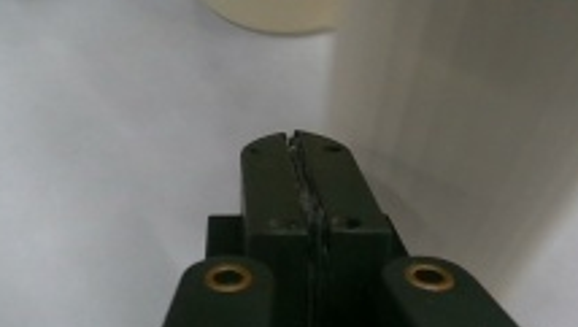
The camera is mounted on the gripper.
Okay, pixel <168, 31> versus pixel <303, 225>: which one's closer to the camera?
Pixel <303, 225> is nearer the lens.
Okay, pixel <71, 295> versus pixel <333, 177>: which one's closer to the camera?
Pixel <333, 177> is nearer the lens.
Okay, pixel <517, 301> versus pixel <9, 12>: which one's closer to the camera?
Pixel <517, 301> is nearer the lens.
